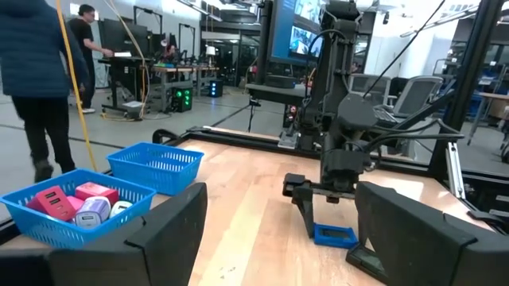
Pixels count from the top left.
What forward distance along the gripper's axis separates the fingertips from the red plug block located at (89, 190)?
1. 35.8 cm
2. 14.2 cm
3. 8.9 cm
4. 22.5 cm

4. 22.5 cm

In this wrist-cam shot, is the red plug block located at (89, 190) right of the fingers?
1. No
2. Yes

1. No

Give the up/down error between the gripper's forward axis and the red plug block located at (89, 190), measured in the wrist camera view.
1. down by 13.0 cm
2. up by 13.0 cm

1. down by 13.0 cm

